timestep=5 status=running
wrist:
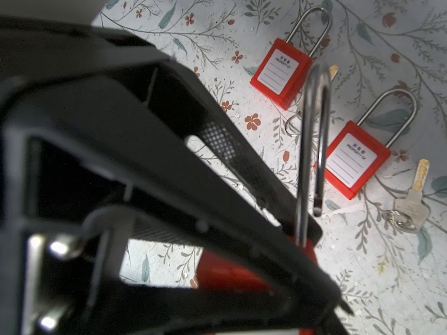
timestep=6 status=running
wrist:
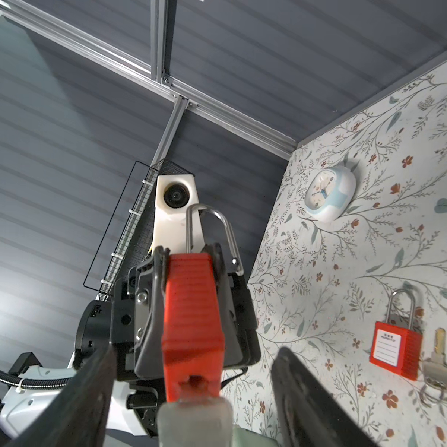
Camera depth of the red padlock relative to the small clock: closer.
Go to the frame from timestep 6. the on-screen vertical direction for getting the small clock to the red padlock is down
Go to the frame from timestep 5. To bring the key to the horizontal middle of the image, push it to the left.
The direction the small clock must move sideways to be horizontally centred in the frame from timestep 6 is left.
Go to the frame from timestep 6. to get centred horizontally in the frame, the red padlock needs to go left.
